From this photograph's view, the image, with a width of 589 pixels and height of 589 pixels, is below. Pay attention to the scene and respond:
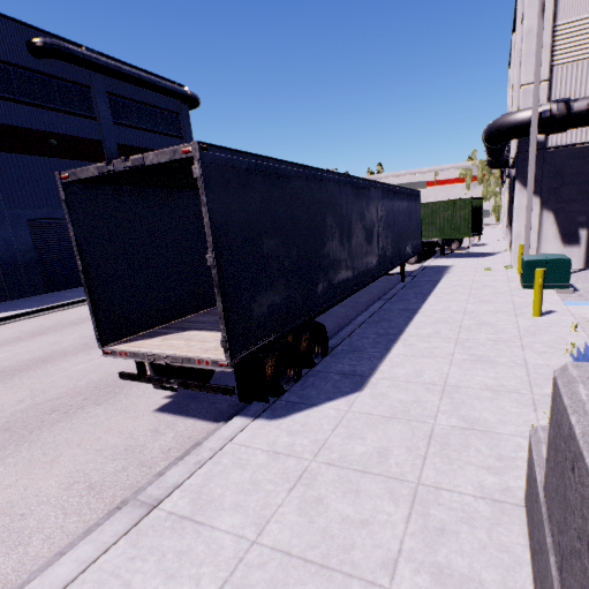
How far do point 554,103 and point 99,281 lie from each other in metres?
16.5

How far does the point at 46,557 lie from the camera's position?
370 centimetres

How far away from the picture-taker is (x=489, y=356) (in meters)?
6.83

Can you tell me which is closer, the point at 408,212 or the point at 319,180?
the point at 319,180

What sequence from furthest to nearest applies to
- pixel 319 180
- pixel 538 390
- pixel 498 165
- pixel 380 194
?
1. pixel 498 165
2. pixel 380 194
3. pixel 319 180
4. pixel 538 390

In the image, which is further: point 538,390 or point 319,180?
point 319,180

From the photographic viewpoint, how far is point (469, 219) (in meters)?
20.3

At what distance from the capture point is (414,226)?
641 inches

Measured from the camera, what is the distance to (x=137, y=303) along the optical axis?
6.91m

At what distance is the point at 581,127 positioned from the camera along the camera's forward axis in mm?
13848

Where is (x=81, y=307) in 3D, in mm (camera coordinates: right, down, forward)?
(-10408, 703, 18753)

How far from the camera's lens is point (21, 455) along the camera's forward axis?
18.6 feet

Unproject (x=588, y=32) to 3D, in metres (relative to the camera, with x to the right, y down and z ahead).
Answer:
(11.18, -9.86, 14.11)

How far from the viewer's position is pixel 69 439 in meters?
6.00

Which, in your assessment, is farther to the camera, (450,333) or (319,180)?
(450,333)

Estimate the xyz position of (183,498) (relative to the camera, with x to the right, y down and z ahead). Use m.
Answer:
(-1.19, 2.23, 3.93)

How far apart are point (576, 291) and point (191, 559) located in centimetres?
1363

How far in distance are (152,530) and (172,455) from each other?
1.72 metres

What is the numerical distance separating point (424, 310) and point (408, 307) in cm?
67

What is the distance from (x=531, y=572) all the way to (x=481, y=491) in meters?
0.89

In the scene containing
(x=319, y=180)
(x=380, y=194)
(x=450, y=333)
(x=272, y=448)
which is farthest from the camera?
(x=380, y=194)

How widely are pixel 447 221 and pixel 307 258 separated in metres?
17.0

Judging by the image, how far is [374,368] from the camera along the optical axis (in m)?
6.87
